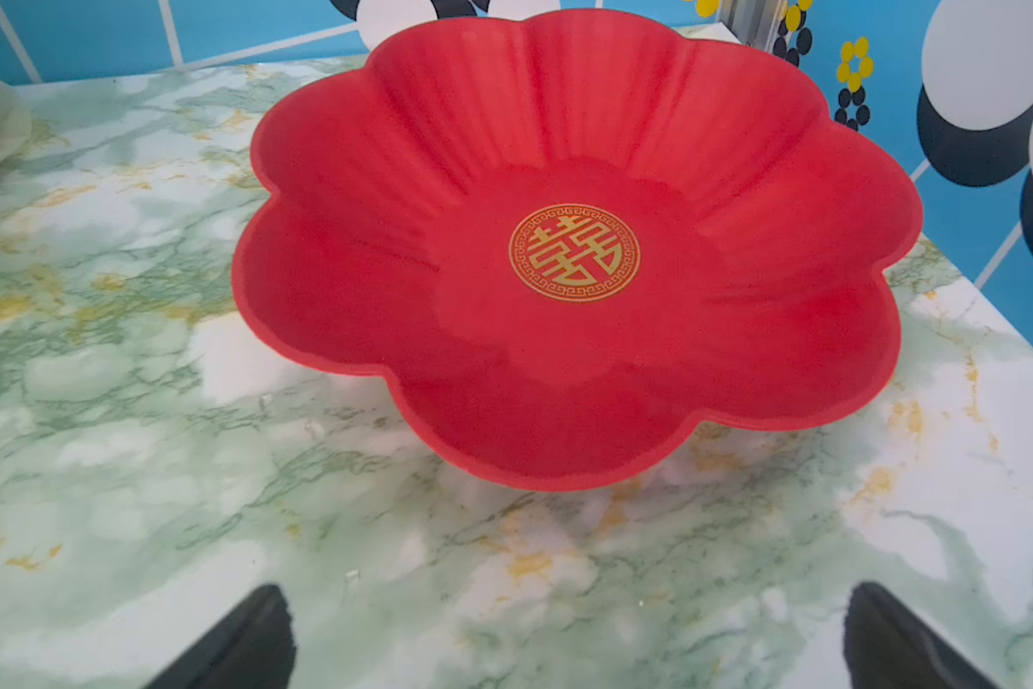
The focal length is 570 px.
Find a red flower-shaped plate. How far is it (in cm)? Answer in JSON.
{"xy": [581, 227], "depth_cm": 27.1}
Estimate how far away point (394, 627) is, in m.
0.161
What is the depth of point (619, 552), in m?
0.177
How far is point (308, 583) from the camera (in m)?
0.167
